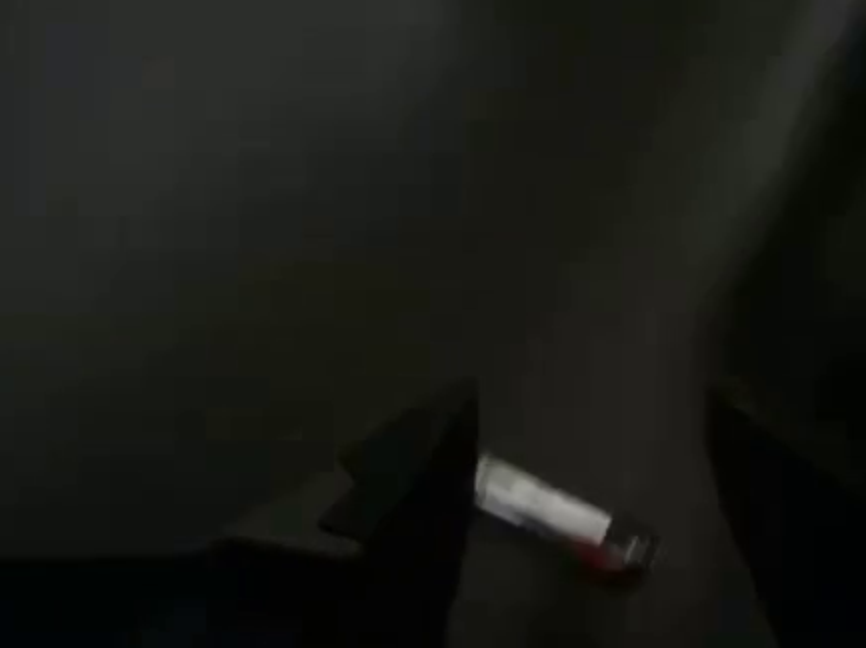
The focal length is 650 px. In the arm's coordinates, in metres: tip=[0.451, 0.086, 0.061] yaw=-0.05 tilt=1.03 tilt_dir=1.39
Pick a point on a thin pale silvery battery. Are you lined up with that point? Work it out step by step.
Thin pale silvery battery: at (609, 539)
Spot straight below the gripper: (523, 518)
Error right in the picture ≈ 0.021 m
Error up in the picture ≈ -0.004 m
Picture right, in the arm's axes = (cos(yaw), sin(yaw)) = (cos(-0.05), sin(-0.05)) = (0.999, -0.050)
Picture up, in the arm's axes = (-sin(yaw), cos(yaw)) = (0.050, 0.999)
Move = error right × picture right + error up × picture up = 0.021 × (0.999, -0.050) + (-0.004) × (0.050, 0.999) = (0.021, -0.005) m
New position = tip + move = (0.451, 0.086) + (0.021, -0.005) = (0.472, 0.081) m
Distance to move = √(0.021² + (-0.005)²) = 0.022 m
Lined up (within 0.02 m)? 0.022 ≥ 0.02, so no
